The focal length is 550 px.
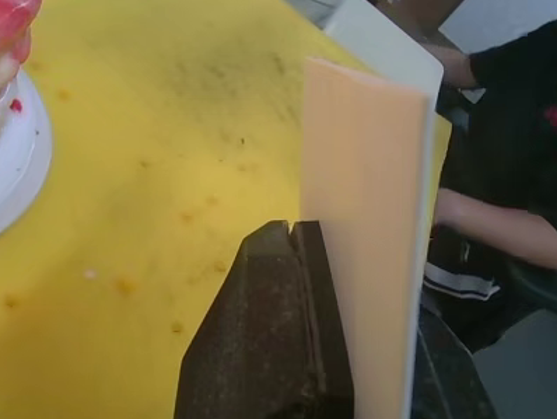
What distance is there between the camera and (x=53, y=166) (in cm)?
17.8

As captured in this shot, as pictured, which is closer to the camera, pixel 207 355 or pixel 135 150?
pixel 207 355

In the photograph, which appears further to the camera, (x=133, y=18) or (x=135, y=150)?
(x=133, y=18)

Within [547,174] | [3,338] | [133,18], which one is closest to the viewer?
[3,338]

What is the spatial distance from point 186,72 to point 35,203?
0.12m

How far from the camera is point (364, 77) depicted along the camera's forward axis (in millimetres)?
66

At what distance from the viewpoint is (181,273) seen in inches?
7.22

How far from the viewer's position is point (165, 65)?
25.5cm

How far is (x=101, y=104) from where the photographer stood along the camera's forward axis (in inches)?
8.32

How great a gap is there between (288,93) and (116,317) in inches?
7.30

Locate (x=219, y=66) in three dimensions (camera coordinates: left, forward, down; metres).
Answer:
(0.031, 0.282, -0.074)

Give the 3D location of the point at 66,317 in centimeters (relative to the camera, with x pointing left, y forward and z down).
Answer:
(5.8, 15.0, 2.9)

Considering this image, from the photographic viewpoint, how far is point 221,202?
0.719 ft

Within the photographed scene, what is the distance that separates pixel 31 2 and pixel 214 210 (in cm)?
10.4

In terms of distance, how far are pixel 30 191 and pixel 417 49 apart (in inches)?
24.60

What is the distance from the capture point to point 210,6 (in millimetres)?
319

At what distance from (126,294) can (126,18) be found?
154 mm

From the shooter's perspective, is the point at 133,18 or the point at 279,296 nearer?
the point at 279,296

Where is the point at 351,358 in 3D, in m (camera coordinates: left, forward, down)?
(-0.008, 0.061, 0.016)

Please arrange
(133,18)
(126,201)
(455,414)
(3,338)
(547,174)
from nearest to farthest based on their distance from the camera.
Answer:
(455,414) → (3,338) → (126,201) → (133,18) → (547,174)

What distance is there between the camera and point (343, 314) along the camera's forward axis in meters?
0.06

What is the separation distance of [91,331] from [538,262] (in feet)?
2.72

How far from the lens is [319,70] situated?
0.301ft
